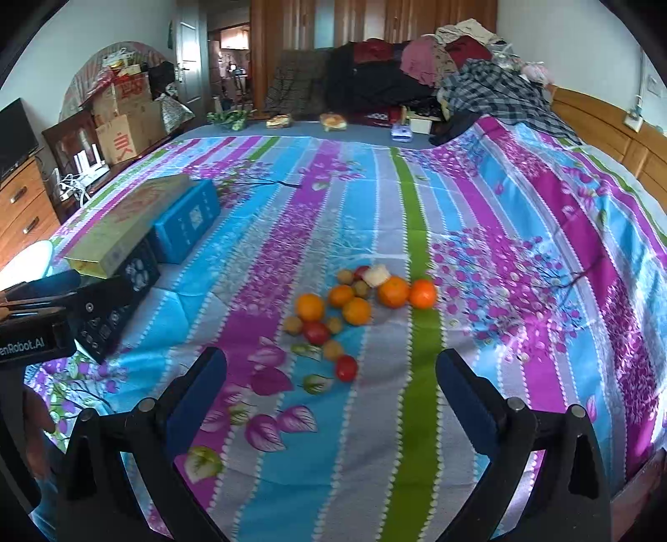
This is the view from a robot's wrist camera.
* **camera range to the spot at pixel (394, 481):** 7.2 inches
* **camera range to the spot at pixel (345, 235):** 18.2 inches
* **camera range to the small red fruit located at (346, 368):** 10.4 inches
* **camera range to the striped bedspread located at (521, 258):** 17.2 inches
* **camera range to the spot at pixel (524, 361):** 10.9 inches
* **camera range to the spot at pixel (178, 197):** 14.6 inches
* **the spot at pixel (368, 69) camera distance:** 43.2 inches
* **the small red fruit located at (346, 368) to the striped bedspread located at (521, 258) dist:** 17.6 inches
